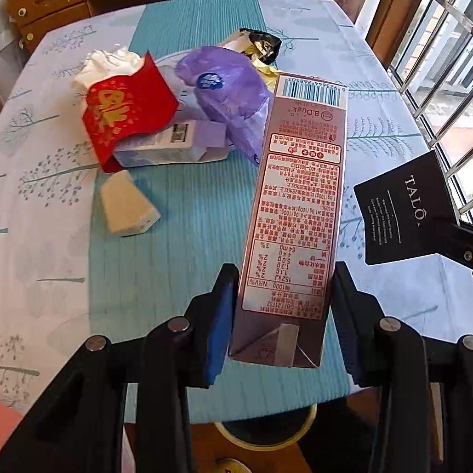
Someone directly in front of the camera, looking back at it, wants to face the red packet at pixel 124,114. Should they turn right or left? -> Right
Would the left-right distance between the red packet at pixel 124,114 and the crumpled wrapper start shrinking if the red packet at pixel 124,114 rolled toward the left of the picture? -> No
